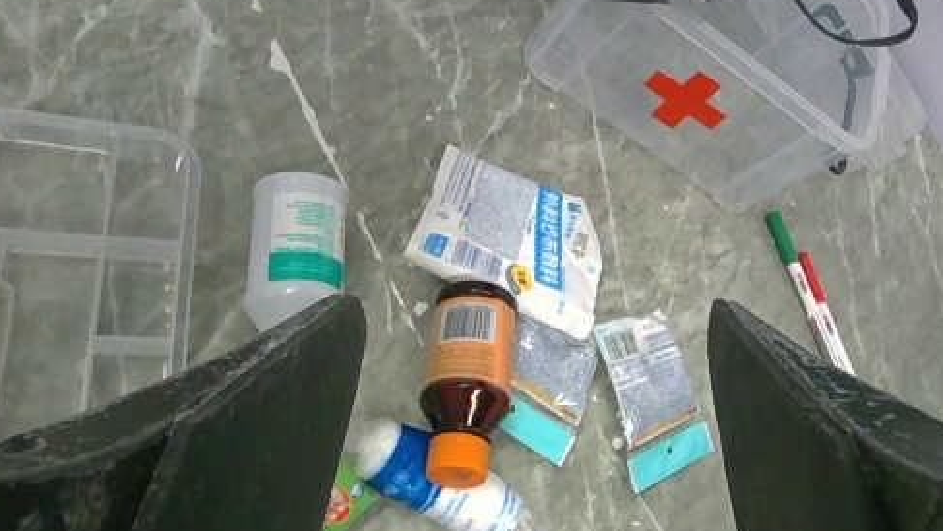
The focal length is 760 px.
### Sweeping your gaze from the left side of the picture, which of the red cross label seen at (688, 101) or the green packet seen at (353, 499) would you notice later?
the red cross label

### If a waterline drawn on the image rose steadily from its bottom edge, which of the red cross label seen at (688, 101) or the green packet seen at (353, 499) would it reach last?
the red cross label

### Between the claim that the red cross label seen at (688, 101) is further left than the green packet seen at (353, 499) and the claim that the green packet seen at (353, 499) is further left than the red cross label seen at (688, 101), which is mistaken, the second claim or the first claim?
the first claim

